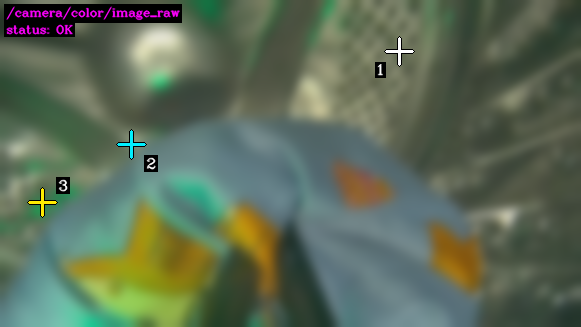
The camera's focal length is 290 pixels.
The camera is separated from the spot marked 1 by 28.2 centimetres.
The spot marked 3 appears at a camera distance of 25.3 centimetres.
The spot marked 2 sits 24.8 centimetres from the camera.
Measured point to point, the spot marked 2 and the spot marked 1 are 25.7 centimetres apart.
